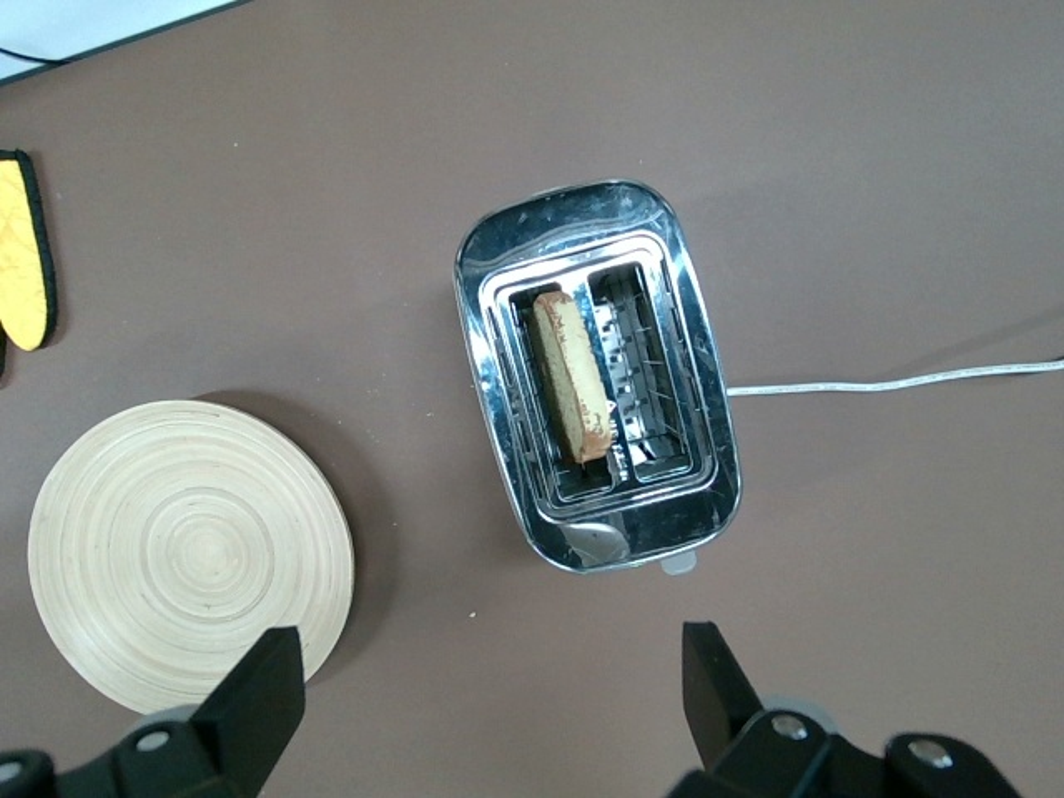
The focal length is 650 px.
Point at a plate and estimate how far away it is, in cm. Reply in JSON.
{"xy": [190, 532], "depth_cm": 60.8}
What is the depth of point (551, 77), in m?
0.573
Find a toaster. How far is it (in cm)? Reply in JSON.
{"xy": [604, 245], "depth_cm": 40.2}
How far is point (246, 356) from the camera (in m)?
0.608
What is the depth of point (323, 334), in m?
0.601
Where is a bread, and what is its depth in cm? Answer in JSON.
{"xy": [577, 406], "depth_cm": 38.0}
